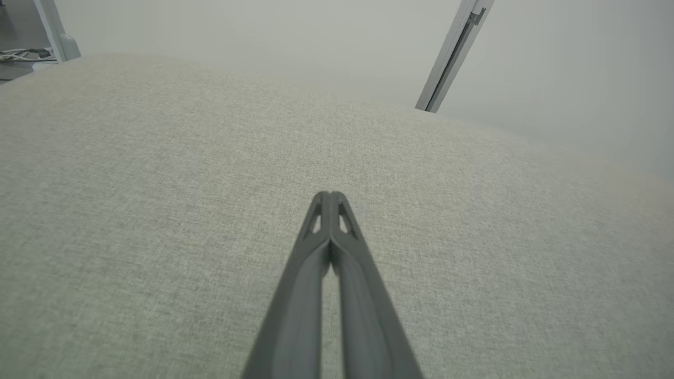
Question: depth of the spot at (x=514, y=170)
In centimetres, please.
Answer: 30.1 centimetres

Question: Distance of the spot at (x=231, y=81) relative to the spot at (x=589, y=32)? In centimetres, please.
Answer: 76.5 centimetres

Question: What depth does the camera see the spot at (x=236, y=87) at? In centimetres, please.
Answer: 32.6 centimetres

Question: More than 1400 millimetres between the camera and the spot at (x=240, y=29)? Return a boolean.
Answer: false

